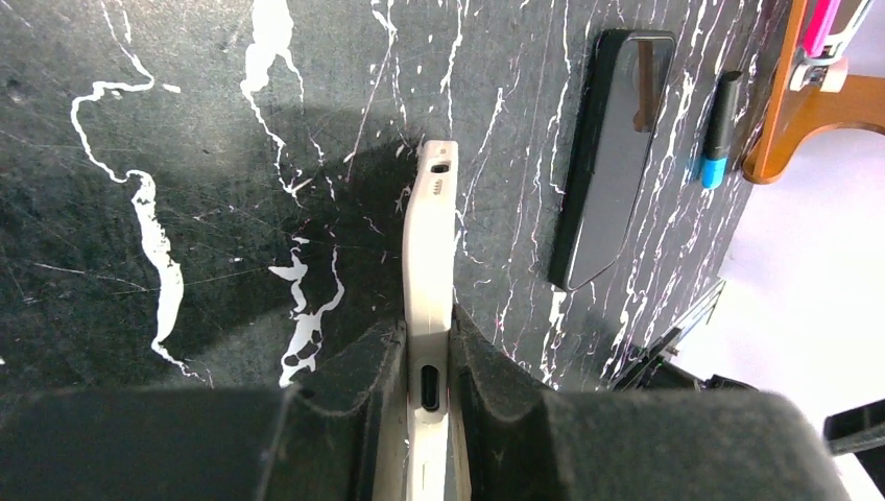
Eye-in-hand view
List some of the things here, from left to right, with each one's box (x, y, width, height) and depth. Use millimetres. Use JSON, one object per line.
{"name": "black phone case", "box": [549, 29, 126, 262], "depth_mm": 267}
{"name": "black and blue marker", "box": [700, 71, 42, 118], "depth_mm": 399}
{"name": "orange wooden stand", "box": [743, 0, 142, 184], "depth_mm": 543}

